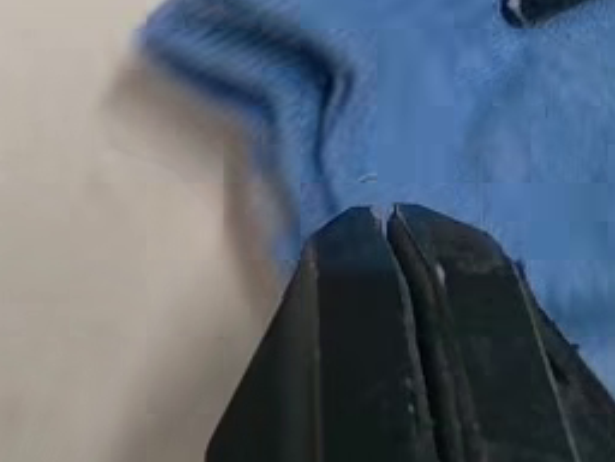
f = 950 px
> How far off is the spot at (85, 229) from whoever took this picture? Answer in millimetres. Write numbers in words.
one hundred twenty-eight millimetres
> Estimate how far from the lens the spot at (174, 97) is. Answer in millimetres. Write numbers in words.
one hundred forty-two millimetres
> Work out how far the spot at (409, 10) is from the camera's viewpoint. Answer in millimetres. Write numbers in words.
one hundred thirty-seven millimetres
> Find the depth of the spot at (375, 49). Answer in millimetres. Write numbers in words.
one hundred thirty-two millimetres
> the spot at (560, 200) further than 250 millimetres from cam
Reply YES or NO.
NO
